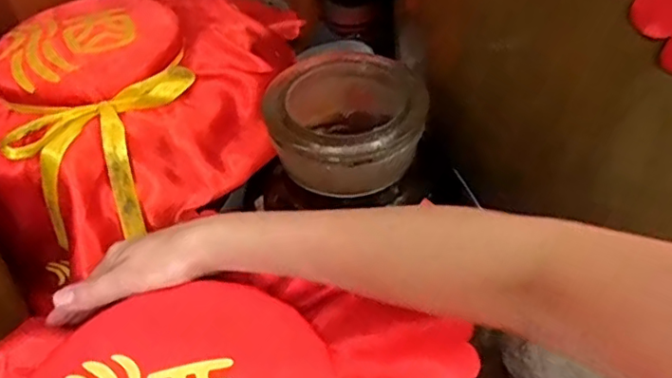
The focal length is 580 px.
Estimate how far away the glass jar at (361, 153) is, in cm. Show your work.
Edge pixels: (261, 107), (429, 107)
Physical size ≈ 15.5 cm
Size in the image = 429 − 261 = 168 px
Depth = focal length × physical size ÷ size in the image = 580 × 15.5 ÷ 168 = 53.5 cm
